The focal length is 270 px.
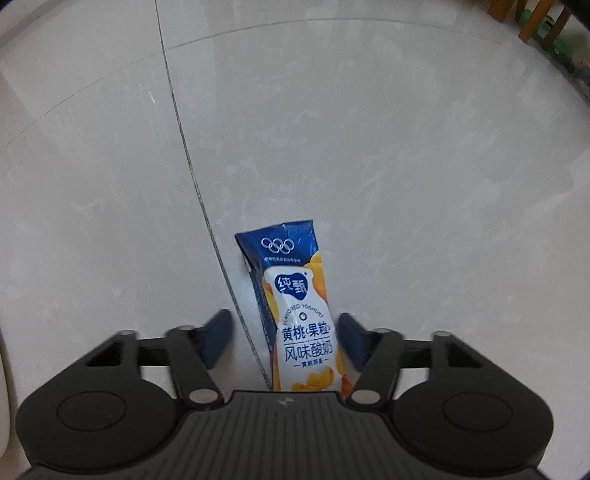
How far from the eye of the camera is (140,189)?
7.70 inches

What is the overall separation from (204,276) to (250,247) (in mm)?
60

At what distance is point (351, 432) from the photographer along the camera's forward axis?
0.045 metres

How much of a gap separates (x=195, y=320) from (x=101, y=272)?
86 mm

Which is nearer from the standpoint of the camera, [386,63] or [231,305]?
[231,305]

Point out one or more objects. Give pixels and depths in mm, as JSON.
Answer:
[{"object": "yoghurt carton", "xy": [301, 318], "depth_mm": 124}]

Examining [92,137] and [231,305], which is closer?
[231,305]

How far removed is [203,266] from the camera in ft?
0.594

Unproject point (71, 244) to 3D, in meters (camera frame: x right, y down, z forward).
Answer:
(-0.181, -0.006, 0.180)

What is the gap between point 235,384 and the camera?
6.28 inches

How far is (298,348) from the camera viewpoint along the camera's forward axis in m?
0.120

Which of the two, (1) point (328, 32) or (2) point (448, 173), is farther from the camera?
(1) point (328, 32)

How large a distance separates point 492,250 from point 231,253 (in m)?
0.227

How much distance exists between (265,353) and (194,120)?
0.204 meters

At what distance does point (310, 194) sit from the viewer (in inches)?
7.89

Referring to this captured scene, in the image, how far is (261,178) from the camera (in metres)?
0.202

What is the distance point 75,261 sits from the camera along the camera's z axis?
0.577 ft

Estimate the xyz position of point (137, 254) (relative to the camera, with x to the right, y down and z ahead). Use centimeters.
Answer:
(-10.9, 0.2, 18.1)
